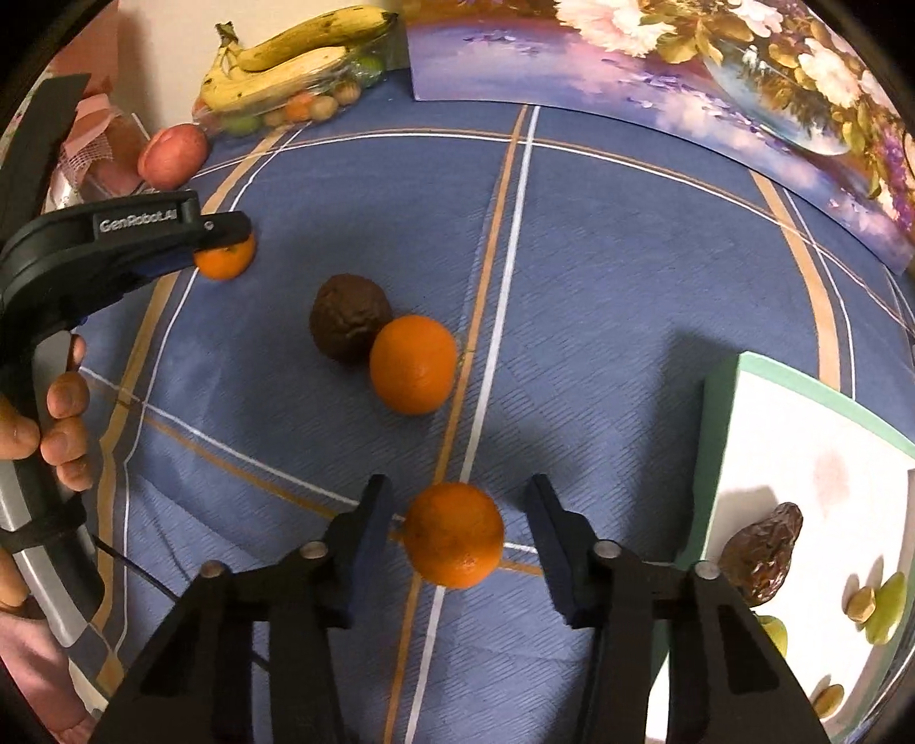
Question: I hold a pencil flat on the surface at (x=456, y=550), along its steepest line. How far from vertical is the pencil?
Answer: 81°

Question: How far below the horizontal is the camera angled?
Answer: 70°

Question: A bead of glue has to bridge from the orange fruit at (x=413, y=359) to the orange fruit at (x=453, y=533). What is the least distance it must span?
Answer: 1 inch

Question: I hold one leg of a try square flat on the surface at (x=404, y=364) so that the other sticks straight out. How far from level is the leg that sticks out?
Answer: 69°

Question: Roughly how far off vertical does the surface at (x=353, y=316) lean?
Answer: 79°

